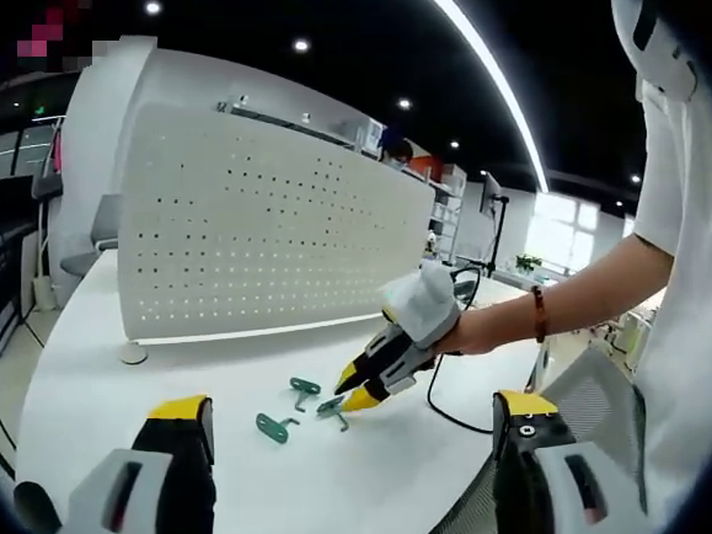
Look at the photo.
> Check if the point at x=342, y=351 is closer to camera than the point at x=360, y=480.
no
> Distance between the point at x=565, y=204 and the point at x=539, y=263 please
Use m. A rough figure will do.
2.5 m
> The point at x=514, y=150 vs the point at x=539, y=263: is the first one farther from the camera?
yes
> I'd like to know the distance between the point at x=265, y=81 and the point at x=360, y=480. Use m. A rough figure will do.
3.4 m
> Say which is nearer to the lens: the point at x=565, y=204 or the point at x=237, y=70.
the point at x=237, y=70
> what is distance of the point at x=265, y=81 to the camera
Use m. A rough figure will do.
2.3 m
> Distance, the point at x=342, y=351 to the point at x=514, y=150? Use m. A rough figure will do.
5.2 m
